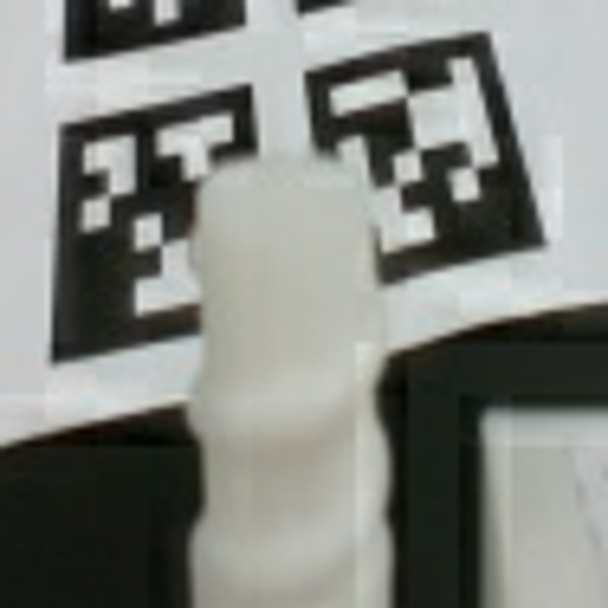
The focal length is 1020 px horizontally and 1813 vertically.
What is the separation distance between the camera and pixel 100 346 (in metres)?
0.22

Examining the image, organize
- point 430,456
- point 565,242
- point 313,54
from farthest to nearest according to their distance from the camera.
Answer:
point 313,54
point 565,242
point 430,456

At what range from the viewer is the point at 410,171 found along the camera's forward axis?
0.24 m

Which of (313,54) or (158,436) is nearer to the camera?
(158,436)

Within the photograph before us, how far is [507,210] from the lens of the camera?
22.8 cm

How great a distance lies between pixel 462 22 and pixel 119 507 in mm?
116

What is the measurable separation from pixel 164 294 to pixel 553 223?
0.283ft

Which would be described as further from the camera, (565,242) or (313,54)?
(313,54)

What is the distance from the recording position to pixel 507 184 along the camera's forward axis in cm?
23.2

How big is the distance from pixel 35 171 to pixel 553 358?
123 mm

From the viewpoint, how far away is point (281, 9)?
267 mm

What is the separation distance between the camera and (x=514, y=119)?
0.794ft

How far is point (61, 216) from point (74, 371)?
3.0 centimetres

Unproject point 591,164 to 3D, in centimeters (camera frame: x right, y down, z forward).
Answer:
(6.6, -1.8, 23.4)

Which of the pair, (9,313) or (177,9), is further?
(177,9)

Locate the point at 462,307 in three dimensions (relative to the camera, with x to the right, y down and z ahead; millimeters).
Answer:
(34, 0, 217)

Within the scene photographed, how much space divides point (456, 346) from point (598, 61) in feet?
0.22

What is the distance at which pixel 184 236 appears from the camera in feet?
0.76

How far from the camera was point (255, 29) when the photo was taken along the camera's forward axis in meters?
0.26

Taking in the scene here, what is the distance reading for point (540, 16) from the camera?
0.26m

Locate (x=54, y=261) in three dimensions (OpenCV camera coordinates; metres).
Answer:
(-0.056, -0.005, 0.230)

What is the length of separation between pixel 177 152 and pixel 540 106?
0.09 meters

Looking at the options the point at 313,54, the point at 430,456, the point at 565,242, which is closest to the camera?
the point at 430,456
